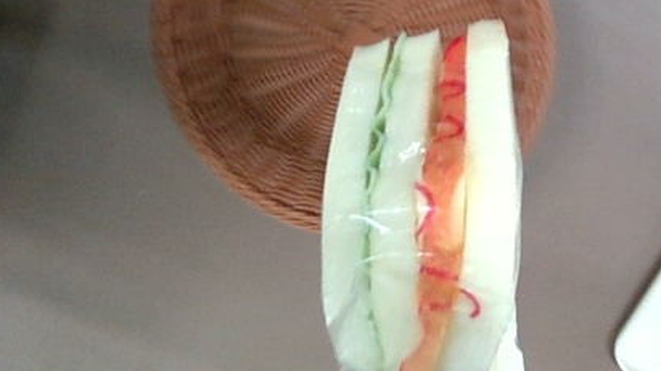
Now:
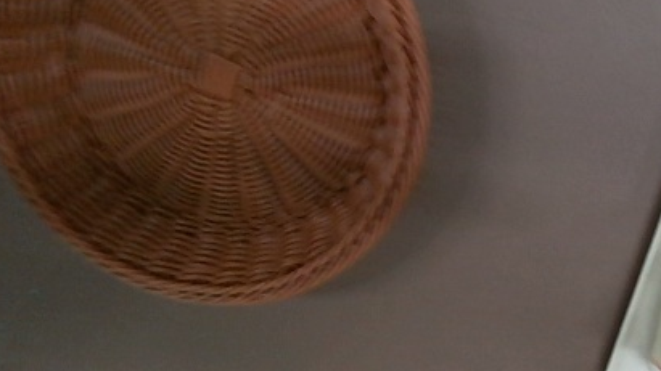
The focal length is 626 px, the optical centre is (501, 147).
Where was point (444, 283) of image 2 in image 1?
hidden
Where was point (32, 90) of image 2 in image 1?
[197, 25]
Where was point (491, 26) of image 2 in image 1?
[595, 45]
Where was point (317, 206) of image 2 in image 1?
hidden
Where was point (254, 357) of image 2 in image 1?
hidden
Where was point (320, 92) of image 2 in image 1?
hidden
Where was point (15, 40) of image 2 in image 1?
out of view
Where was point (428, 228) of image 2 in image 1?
hidden
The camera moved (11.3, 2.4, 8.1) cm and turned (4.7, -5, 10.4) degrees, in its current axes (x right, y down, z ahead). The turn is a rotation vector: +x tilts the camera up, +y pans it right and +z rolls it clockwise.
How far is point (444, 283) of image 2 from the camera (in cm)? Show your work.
In image 1: hidden, so can't triangulate
Depth by eye ≈ 46.5 cm
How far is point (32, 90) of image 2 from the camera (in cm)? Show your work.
In image 1: (197, 25)
Lens distortion: small
Corrected for the turn = (197, 25) rotated by (-4.7, 5, -10.4) degrees = (253, 130)
Disparity in x = 253 − 32 = 221 px
Pixels from centre = 253 − 501 = -248 px
Depth = (focal length × move right − pixels from centre × move ahead) / disparity = (626 × 11.3 − (-248) × 8.1) / 221 = (7073.8 − (-2008.8)) / 221 = 9082.6 / 221 = 41.1 cm
